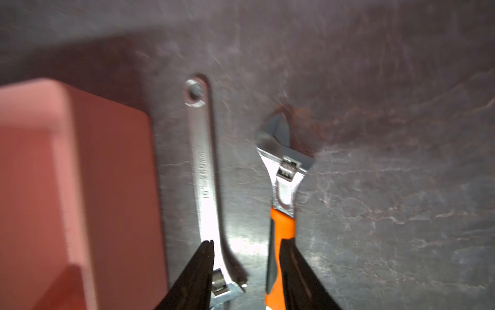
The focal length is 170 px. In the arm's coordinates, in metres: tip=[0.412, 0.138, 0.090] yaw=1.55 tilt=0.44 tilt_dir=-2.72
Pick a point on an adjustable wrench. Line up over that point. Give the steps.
Adjustable wrench: pixel (287, 164)
Where the gripper would land: (261, 200)
Gap right in the picture ≈ 0.025 m
Gap up in the picture ≈ 0.036 m
Picture right, in the arm's axes = (cos(yaw), sin(yaw)) = (cos(1.55), sin(1.55)) = (0.021, 1.000)
Picture up, in the arm's axes = (-sin(yaw), cos(yaw)) = (-1.000, 0.021)
Move = gap right · picture right + gap up · picture up = 0.025 · (0.021, 1.000) + 0.036 · (-1.000, 0.021) = (-0.035, 0.026) m
New position = tip + move = (0.412, 0.138) + (-0.035, 0.026) = (0.377, 0.164) m
Length of the move = √((-0.035)² + 0.026²) = 0.044 m
Already lined up (within 0.02 m)? 0.044 ≥ 0.02, so no
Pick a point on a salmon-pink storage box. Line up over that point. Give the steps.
Salmon-pink storage box: pixel (80, 210)
Where the gripper would land: (261, 200)
Gap right in the picture ≈ -0.112 m
Gap up in the picture ≈ 0.013 m, after correcting for the viewing angle (in raw pixels, the point is below the landing spot)
Picture right, in the arm's axes = (cos(yaw), sin(yaw)) = (cos(1.55), sin(1.55)) = (0.021, 1.000)
Picture up, in the arm's axes = (-sin(yaw), cos(yaw)) = (-1.000, 0.021)
Move = gap right · picture right + gap up · picture up = -0.112 · (0.021, 1.000) + 0.013 · (-1.000, 0.021) = (-0.015, -0.112) m
New position = tip + move = (0.412, 0.138) + (-0.015, -0.112) = (0.397, 0.026) m
Length of the move = √((-0.015)² + (-0.112)²) = 0.113 m
Already lined up (within 0.02 m)? 0.113 ≥ 0.02, so no
